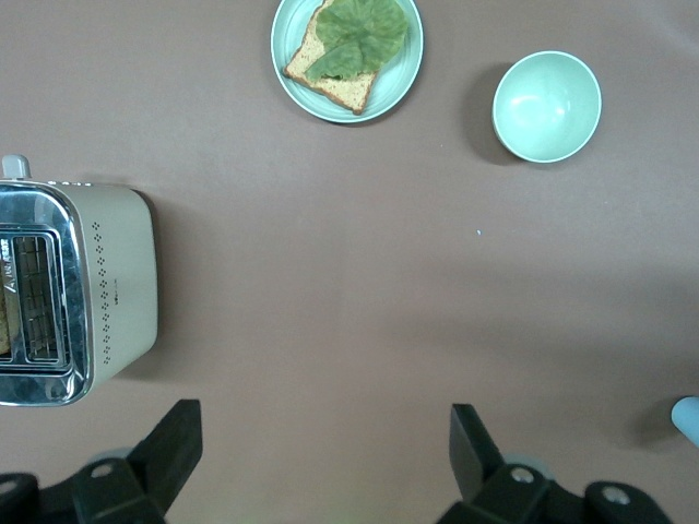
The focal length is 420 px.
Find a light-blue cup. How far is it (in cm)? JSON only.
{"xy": [547, 104], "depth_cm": 56.1}
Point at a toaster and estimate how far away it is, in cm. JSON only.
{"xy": [79, 286], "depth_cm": 45.1}
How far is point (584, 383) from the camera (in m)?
0.637
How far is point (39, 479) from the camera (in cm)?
68.1
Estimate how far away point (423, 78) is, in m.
0.574
